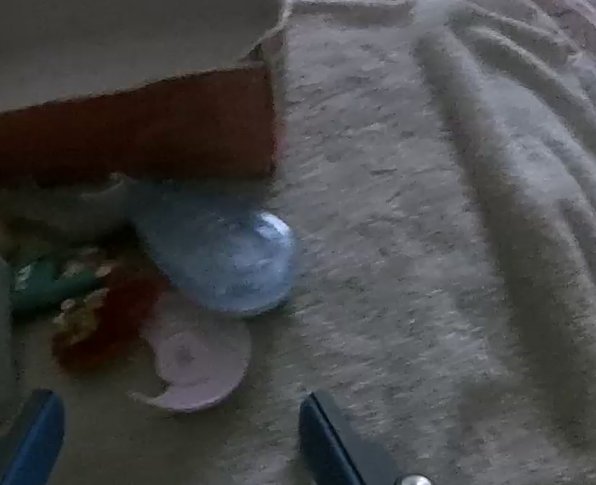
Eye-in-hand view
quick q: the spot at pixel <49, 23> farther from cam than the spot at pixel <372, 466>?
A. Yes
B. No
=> A. Yes
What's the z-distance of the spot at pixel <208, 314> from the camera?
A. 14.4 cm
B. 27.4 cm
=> A. 14.4 cm
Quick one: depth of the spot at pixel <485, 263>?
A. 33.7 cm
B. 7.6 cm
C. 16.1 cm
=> C. 16.1 cm
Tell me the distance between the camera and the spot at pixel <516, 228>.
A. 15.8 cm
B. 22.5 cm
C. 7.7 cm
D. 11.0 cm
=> A. 15.8 cm
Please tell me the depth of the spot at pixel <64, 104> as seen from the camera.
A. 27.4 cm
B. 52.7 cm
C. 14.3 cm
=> C. 14.3 cm
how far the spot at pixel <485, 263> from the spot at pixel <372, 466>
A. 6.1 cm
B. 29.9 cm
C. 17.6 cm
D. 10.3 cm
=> D. 10.3 cm
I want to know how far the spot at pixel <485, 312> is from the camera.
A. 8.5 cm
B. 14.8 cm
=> B. 14.8 cm
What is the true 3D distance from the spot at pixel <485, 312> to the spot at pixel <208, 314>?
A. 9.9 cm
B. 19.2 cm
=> A. 9.9 cm
